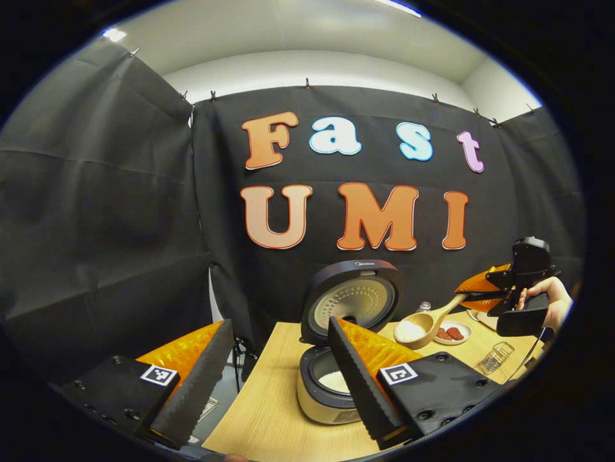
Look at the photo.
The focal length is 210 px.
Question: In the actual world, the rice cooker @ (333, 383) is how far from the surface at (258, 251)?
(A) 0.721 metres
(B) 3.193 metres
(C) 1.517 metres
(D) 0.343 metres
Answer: (A)

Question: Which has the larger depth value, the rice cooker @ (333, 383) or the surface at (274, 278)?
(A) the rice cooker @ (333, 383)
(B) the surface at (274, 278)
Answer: (B)

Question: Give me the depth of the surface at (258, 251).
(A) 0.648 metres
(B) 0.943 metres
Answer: (B)

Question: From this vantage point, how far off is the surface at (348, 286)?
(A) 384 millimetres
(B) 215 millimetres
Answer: (A)

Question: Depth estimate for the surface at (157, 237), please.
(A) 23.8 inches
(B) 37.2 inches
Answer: (A)

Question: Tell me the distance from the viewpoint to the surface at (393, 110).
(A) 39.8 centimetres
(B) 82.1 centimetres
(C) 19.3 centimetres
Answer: (B)

